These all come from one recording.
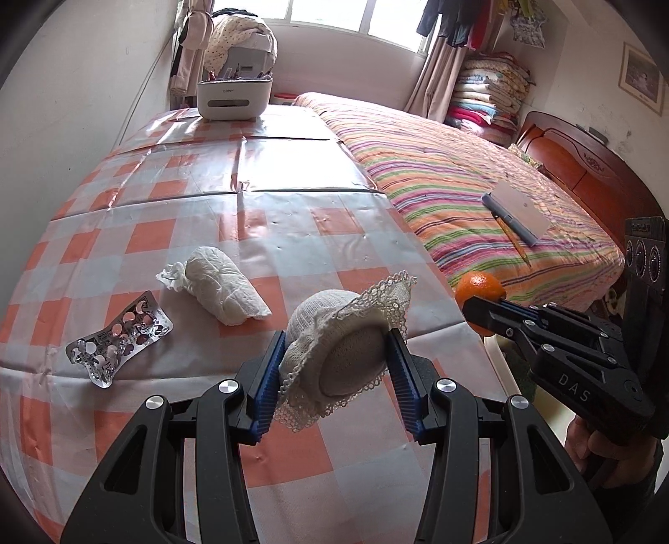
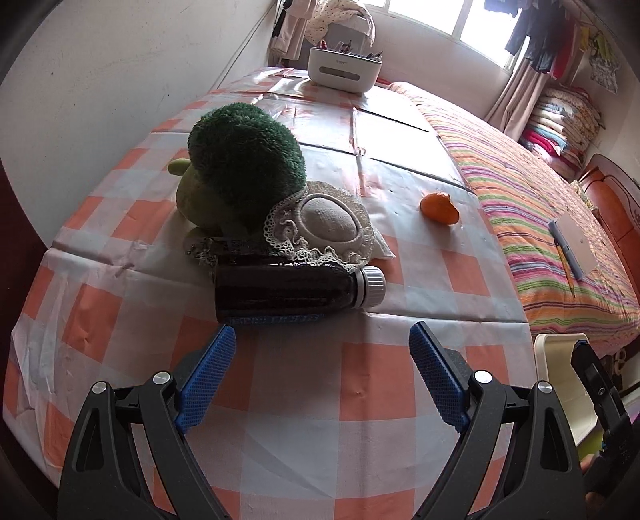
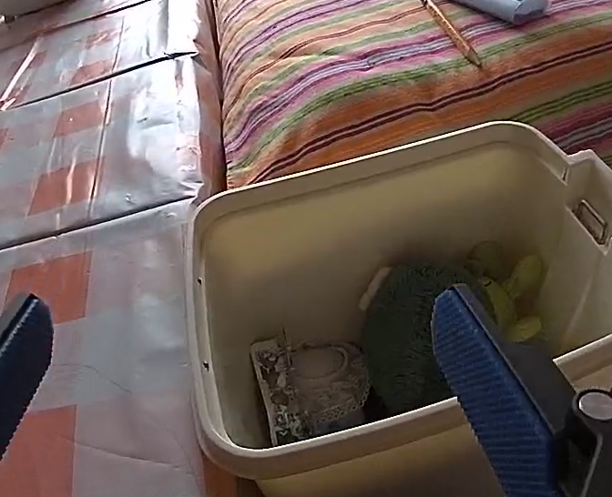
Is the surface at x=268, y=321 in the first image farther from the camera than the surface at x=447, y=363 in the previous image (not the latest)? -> Yes.
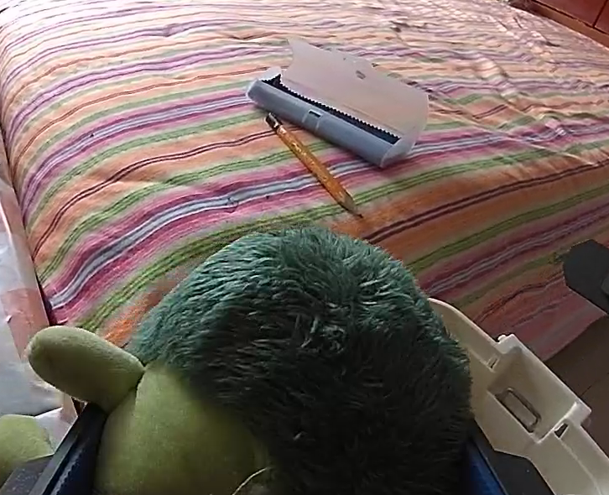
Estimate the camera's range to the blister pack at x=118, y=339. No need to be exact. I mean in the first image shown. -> 15 centimeters.
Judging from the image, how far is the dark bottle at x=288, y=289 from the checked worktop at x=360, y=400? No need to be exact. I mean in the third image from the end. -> 9 centimeters.
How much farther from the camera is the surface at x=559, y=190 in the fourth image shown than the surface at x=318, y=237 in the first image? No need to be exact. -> 22 centimeters.
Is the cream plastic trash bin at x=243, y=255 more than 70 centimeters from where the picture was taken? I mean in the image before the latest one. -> No.
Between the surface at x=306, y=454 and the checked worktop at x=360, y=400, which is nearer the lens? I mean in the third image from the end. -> The surface at x=306, y=454.
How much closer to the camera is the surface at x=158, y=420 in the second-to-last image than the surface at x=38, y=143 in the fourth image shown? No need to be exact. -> 19 centimeters.
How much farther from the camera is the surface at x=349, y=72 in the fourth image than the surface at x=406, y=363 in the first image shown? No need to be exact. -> 35 centimeters.
